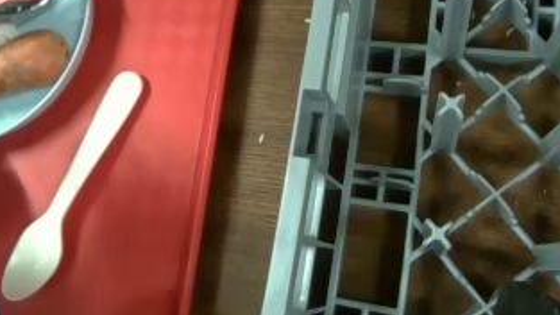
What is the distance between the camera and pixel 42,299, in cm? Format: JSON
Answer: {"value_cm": 36.3}
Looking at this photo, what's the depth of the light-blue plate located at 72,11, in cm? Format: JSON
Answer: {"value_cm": 38.1}
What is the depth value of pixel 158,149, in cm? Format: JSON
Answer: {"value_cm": 36.4}
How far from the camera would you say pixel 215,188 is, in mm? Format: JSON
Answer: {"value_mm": 354}
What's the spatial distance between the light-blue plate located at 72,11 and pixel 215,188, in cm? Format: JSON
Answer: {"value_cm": 15.9}
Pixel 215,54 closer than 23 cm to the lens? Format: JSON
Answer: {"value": false}
